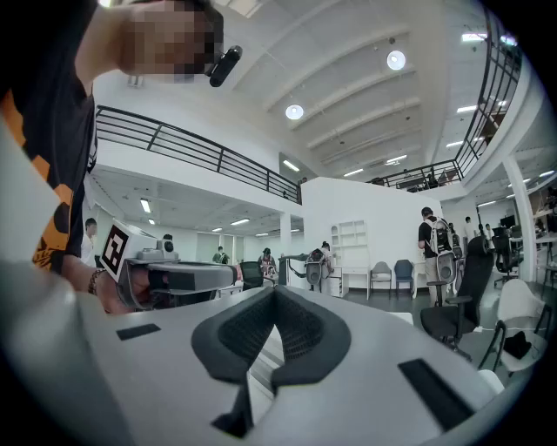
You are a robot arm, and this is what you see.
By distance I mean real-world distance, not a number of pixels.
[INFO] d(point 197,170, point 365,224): 13 ft
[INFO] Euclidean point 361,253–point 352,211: 4 ft
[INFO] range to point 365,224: 10 ft
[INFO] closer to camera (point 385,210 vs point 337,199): Point 385,210
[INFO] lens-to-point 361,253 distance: 9 ft
